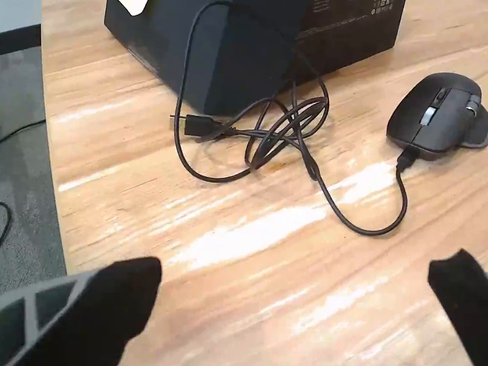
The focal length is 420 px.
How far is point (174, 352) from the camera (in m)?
0.20
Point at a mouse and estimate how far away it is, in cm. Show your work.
Location: (441, 116)
Opposite edges: (386, 126), (482, 105)
Size in pixels = √((482 − 386)² + (126 − 105)²) = 98 px
Actual size ≈ 7.8 cm
Depth = focal length × actual size / size in pixels = 420 × 7.8 / 98 = 33.4 cm
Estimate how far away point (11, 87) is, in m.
1.68
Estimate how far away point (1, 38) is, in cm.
183.7
